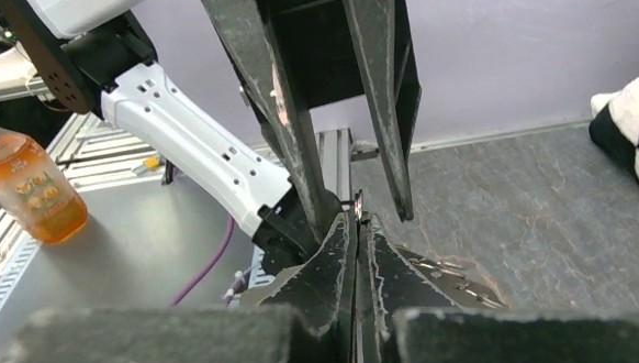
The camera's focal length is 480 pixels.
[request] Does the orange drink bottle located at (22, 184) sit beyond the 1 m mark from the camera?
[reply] No.
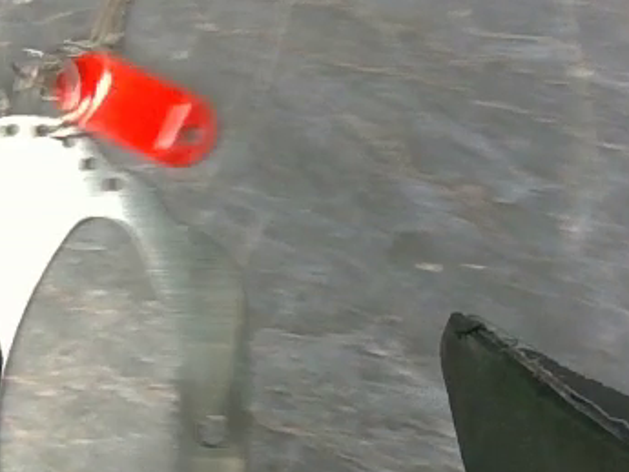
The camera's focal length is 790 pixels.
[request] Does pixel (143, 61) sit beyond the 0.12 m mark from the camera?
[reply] Yes.
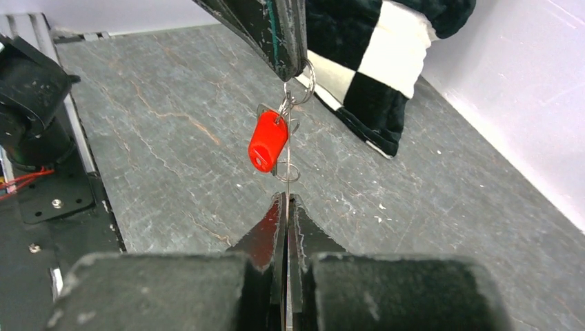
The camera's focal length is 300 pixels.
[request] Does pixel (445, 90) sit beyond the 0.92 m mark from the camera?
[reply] No.
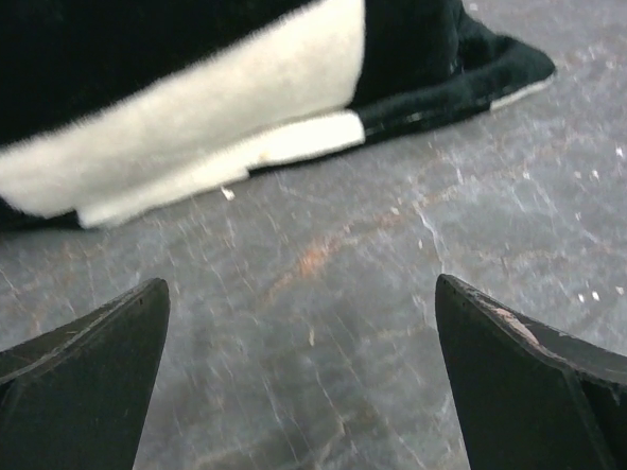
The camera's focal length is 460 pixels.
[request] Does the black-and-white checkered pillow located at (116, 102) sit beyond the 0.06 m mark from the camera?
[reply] Yes.
